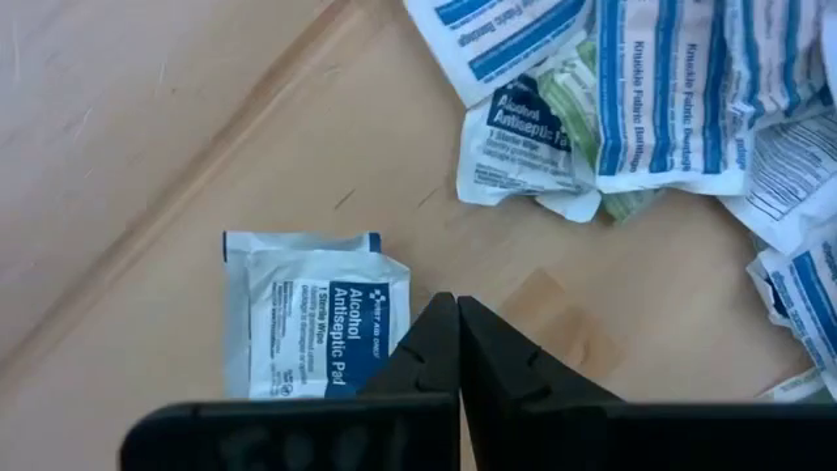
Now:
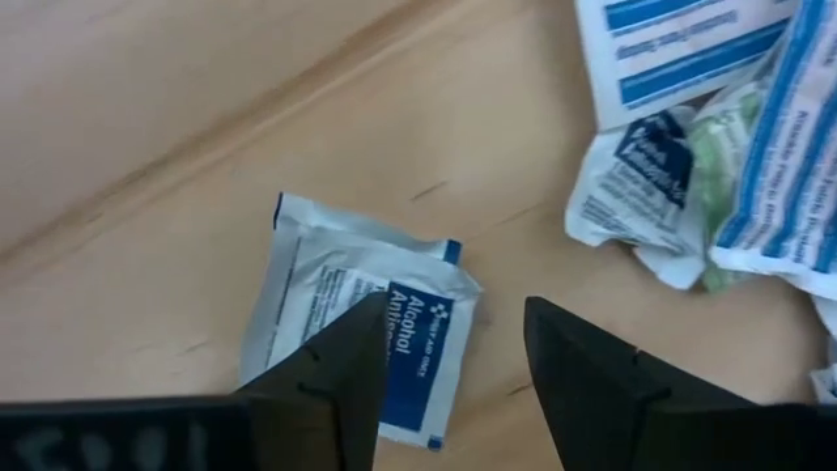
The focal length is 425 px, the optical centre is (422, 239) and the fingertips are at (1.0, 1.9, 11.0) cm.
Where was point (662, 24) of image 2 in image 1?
[495, 6]
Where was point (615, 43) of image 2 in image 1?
[455, 34]
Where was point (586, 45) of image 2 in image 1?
[429, 42]
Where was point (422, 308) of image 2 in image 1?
[362, 297]
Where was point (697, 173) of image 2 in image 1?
[562, 118]
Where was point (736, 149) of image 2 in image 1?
[587, 89]
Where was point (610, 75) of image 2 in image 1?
[458, 61]
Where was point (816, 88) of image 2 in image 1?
[642, 19]
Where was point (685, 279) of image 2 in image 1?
[590, 213]
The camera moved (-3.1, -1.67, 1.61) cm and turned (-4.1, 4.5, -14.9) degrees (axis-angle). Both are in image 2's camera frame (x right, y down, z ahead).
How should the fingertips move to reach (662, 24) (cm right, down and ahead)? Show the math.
Match in image 1: (495, 6)
Lens distortion: small
With the camera's turn undone = (495, 6) rotated by (4.1, -4.5, 14.9) degrees = (526, -7)
Disparity in x = 526 - 662 = -136 px
Pixels from centre = 526 - 422 = 104 px
Depth = (focal length × move right - pixels from centre × move ahead) / disparity = (425 × (-3.1) - 104 × 1.61) / (-136) = (-1317.5 - 167.44) / (-136) = -1484.94 / (-136) = 10.9 cm
Right of the camera ≈ 6.2 cm
Down from the camera ≈ -5.6 cm
Offset = (right, down, depth) - fingertips = (6.2, -5.6, 10.9) - (1.0, 1.9, 11.0) = (5.2, -7.5, -0.1) cm
Between the fingers? no
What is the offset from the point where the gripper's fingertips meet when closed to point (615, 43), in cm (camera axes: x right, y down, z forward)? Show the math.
Match in image 1: (455, 34)
Lens distortion: small
With the camera's turn undone = (455, 34) rotated by (4.1, -4.5, 14.9) degrees = (480, 9)
Disparity in x = 480 - 615 = -135 px
Pixels from centre = 480 - 422 = 58 px
Depth = (focal length × move right - pixels from centre × move ahead) / disparity = (425 × (-3.1) - 58 × 1.61) / (-135) = (-1317.5 - 93.38) / (-135) = -1410.88 / (-135) = 10.5 cm
Right of the camera = (x - centre x) × depth / focal length = (615 - 422) × 10.5 / 425 = 4.8 cm
Down from the camera = (y - centre y) × depth / focal length = (43 - 239) × 10.5 / 425 = -4.8 cm
Offset = (right, down, depth) - fingertips = (4.8, -4.8, 10.5) - (1.0, 1.9, 11.0) = (3.8, -6.7, -0.5) cm
Between the fingers? no
